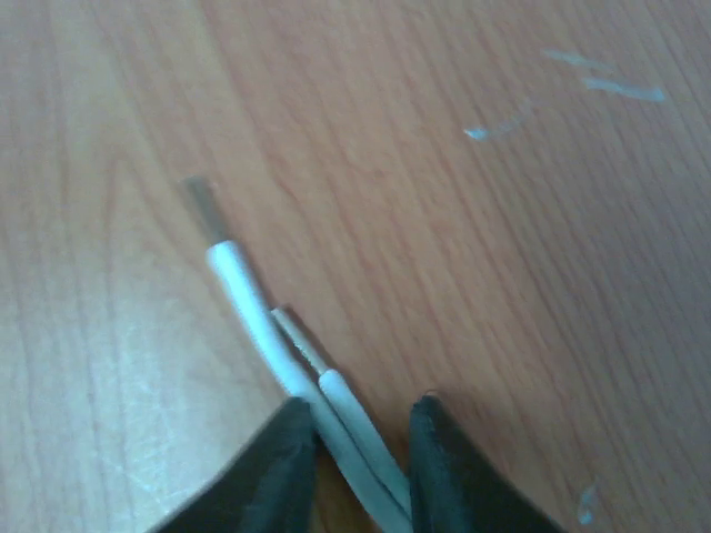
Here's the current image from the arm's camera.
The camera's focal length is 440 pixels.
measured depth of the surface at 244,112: 11.0 cm.
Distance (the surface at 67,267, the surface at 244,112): 5.7 cm.
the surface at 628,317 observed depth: 10.2 cm.
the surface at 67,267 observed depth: 10.3 cm.
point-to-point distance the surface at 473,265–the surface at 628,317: 3.8 cm.
